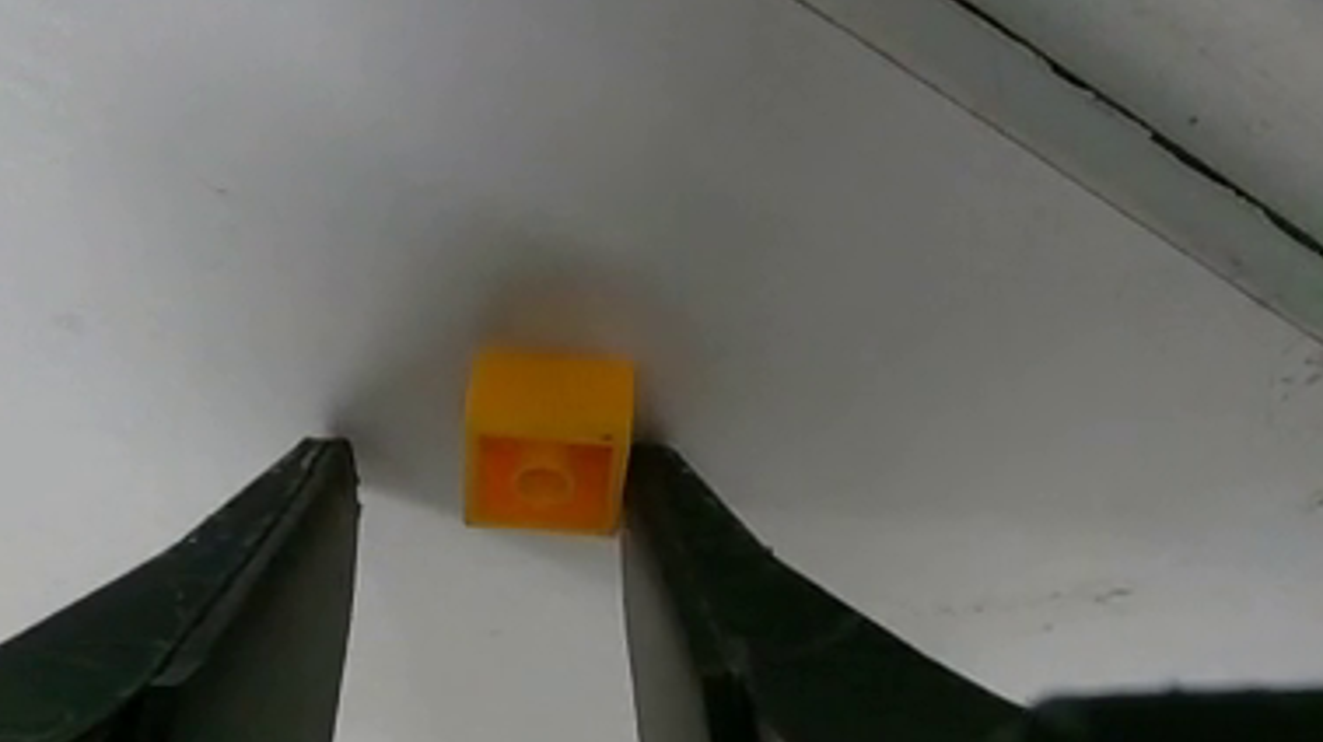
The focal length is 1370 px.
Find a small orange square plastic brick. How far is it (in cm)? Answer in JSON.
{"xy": [547, 411], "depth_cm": 13.4}
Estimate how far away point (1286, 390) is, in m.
0.133
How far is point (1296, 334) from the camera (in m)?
0.129
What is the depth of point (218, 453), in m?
0.153
